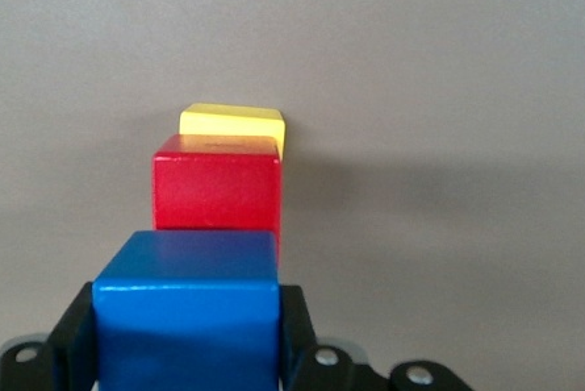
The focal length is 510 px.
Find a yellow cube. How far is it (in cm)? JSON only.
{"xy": [209, 119], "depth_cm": 23.8}
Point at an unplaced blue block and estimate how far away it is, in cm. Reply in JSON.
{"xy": [187, 299], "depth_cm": 13.3}
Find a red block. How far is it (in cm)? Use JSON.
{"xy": [218, 183], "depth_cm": 19.2}
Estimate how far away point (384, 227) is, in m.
0.29
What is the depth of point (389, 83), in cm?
28.2
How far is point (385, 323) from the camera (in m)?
0.30
